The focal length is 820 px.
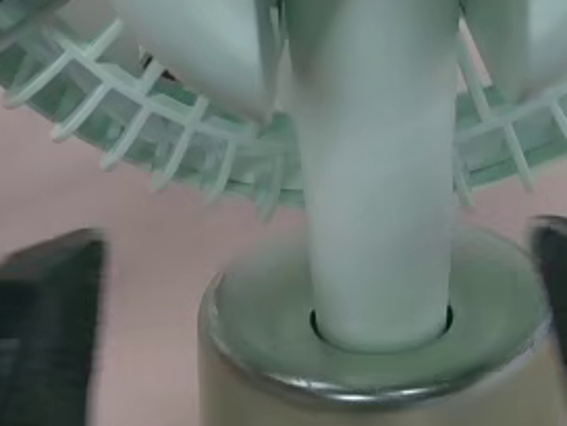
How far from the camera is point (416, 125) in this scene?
91mm

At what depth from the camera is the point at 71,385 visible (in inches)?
3.32

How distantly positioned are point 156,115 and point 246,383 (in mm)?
41

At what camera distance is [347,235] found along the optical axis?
0.106 meters

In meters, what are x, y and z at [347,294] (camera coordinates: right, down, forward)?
(0.009, 0.011, 0.113)

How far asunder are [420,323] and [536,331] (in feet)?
0.053

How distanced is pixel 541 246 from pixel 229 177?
50 millimetres

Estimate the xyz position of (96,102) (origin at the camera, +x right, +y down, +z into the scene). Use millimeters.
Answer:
(-27, -16, 115)

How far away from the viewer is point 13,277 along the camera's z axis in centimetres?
7.8

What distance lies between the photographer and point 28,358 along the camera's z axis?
0.069 meters

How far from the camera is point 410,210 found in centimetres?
10.2

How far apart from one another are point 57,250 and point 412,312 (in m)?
0.051

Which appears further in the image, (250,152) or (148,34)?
(250,152)

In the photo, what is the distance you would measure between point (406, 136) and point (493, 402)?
0.138 feet

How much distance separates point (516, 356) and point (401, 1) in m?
0.057

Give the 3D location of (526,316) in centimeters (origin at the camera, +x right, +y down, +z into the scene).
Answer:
(3.5, 1.5, 11.8)

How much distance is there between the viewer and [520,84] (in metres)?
0.075

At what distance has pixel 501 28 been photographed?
0.075 m

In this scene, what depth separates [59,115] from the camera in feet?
0.383
